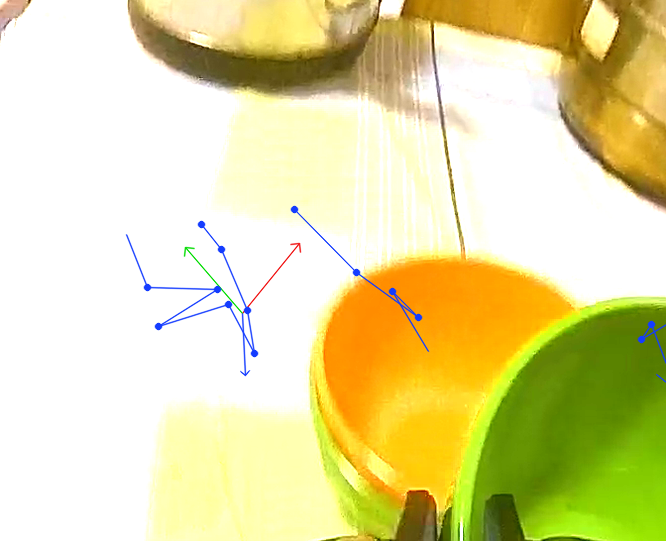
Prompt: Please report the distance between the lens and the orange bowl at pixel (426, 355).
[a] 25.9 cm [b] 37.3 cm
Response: b

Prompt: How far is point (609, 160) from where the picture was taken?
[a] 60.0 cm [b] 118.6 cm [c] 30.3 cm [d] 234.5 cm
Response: a

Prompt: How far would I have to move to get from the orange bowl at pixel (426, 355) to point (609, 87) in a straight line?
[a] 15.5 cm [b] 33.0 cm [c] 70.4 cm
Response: b

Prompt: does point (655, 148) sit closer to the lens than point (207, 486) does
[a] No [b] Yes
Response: a

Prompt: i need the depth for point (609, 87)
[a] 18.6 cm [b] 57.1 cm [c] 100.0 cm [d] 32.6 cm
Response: b

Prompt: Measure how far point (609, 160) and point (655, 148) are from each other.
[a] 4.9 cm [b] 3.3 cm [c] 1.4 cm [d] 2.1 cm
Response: a

